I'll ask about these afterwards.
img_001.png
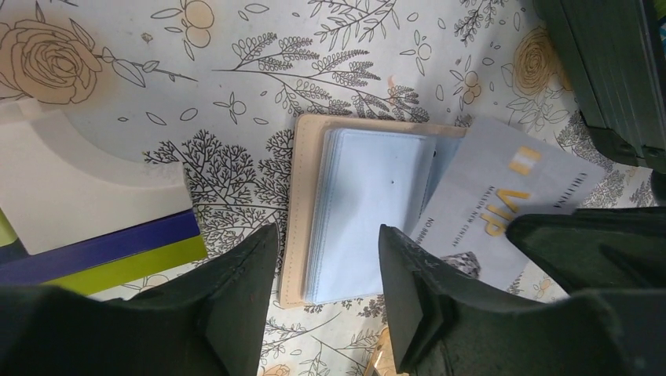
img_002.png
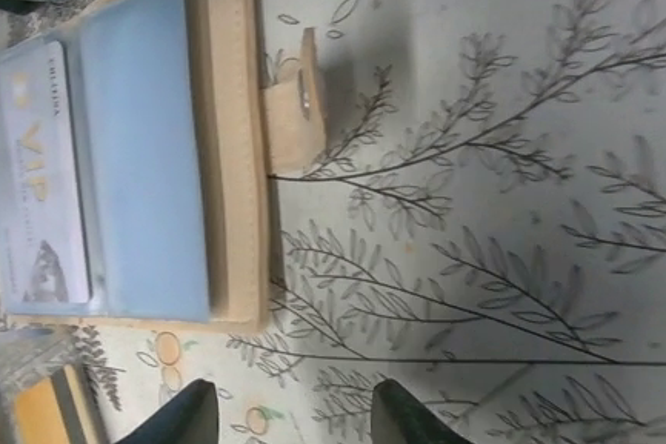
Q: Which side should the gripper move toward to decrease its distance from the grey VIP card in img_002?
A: Left
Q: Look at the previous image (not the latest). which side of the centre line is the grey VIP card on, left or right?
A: Right
